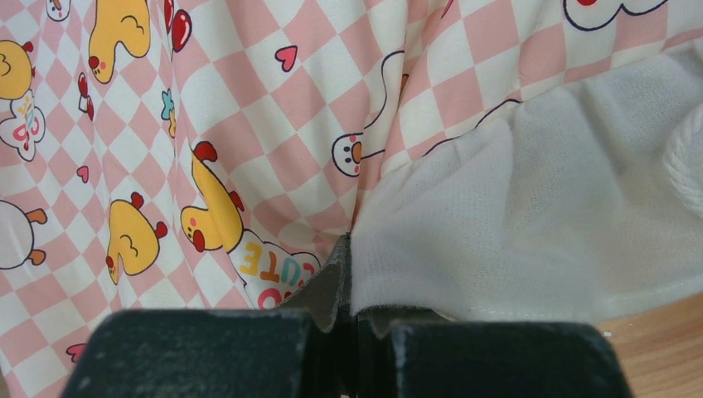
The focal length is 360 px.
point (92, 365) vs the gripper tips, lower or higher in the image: Lower.
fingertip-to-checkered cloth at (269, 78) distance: 2.8 inches.
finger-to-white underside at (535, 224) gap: 2.7 inches.
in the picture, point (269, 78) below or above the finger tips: Above.
